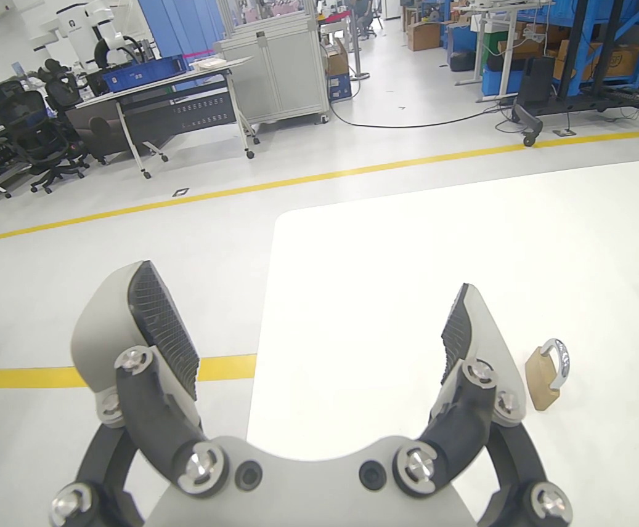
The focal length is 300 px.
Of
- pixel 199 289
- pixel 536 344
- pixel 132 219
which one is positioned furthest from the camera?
pixel 132 219

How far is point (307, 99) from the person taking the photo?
9.945 feet

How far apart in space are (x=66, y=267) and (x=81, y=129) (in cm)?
231.8

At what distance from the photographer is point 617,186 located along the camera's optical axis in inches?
17.03

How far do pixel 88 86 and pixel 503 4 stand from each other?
14.663 ft

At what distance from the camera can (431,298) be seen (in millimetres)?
347

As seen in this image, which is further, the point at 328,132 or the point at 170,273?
the point at 328,132

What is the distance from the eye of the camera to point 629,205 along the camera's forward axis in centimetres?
39.9

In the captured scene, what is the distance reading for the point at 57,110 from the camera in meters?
3.394

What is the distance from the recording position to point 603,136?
1.889m

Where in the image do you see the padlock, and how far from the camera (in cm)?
(546, 377), 23.5 cm

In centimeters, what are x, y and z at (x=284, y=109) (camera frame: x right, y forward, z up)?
(-36.8, 309.9, 160.9)

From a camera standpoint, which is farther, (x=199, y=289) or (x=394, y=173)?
(x=394, y=173)

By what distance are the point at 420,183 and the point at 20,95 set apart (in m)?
4.416

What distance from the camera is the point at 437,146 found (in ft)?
7.271

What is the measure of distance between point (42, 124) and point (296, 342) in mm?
4659

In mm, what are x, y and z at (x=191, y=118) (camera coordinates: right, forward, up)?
(-1257, 2873, 1422)

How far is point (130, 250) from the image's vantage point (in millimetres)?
1944
